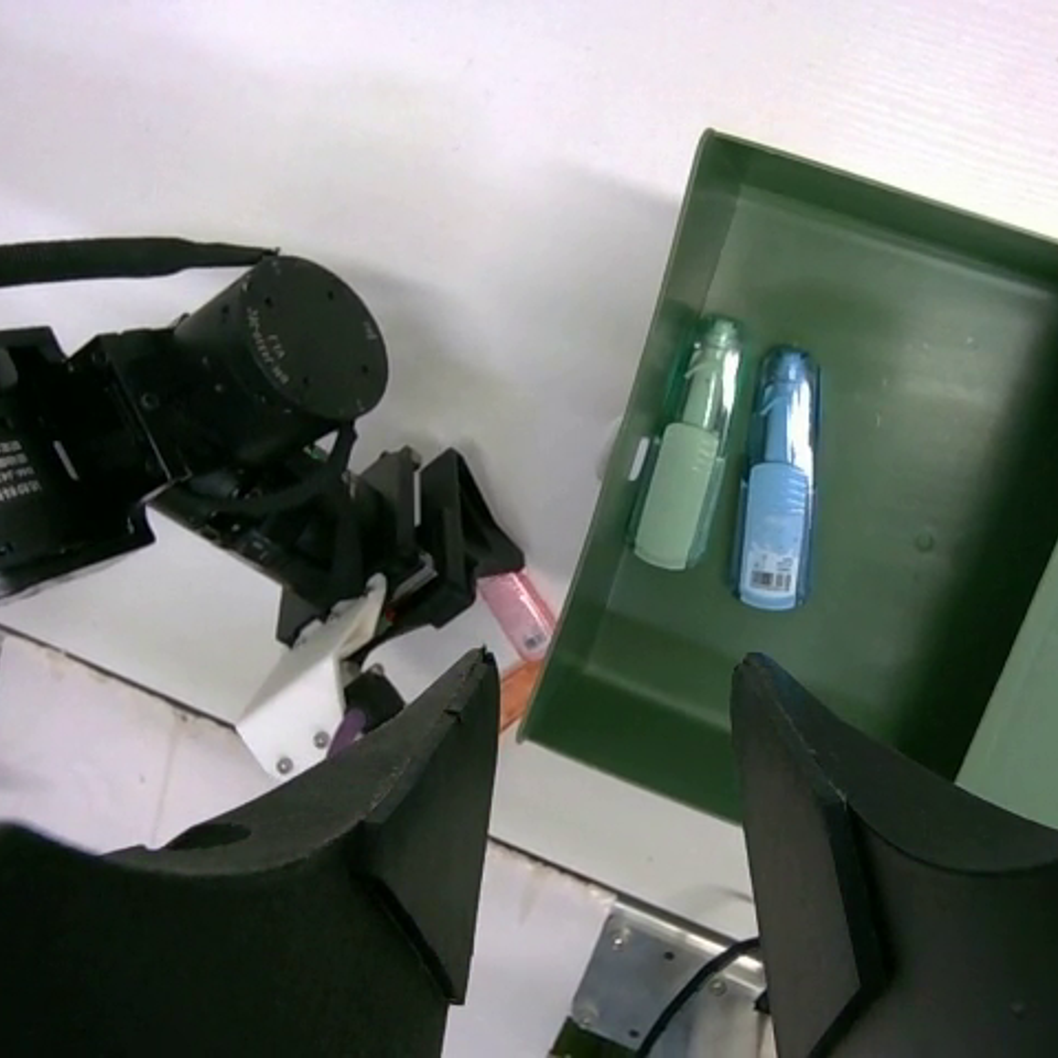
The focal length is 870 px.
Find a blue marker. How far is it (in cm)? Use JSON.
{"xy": [779, 486], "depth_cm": 28.3}
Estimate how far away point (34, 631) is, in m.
0.54
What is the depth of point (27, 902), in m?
0.04
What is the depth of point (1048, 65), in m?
0.38
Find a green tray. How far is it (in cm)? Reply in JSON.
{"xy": [975, 342], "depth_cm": 27.3}
